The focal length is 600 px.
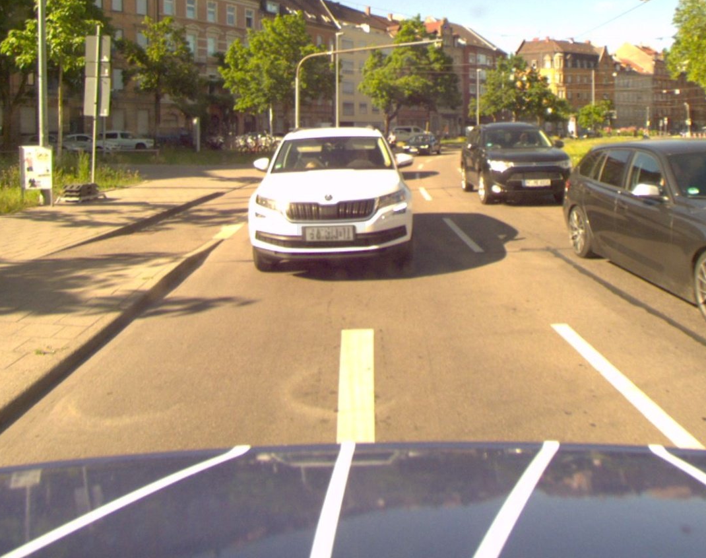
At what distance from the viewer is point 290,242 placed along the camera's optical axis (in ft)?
20.5

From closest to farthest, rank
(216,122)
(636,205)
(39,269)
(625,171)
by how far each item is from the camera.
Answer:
(636,205)
(625,171)
(39,269)
(216,122)

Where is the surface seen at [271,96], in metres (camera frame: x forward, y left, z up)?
(34.61, 4.81, 10.89)

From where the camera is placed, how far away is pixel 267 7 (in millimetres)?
62481

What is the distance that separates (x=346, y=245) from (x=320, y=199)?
58 cm

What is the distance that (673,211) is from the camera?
5.15 meters

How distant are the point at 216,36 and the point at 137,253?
55.6 meters

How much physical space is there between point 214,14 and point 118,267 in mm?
57066

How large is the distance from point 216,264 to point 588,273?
4702mm

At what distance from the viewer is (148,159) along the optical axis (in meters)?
31.3

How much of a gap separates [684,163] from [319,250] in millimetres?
3601

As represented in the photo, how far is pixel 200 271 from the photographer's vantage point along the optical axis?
786cm

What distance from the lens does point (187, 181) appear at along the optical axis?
1980 centimetres

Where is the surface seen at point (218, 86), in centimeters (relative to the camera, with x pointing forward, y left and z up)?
(5914, 1382, 1973)

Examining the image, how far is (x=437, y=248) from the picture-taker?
881 cm

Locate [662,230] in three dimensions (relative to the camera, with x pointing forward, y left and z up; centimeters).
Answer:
(515, -264, 43)

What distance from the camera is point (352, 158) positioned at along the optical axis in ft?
25.7

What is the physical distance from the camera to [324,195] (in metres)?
6.50

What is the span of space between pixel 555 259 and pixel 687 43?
57.0m

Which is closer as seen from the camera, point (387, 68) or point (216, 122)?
point (387, 68)

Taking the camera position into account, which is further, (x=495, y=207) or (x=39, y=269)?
(x=495, y=207)

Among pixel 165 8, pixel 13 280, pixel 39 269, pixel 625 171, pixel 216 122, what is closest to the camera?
pixel 625 171

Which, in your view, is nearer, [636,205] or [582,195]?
[636,205]
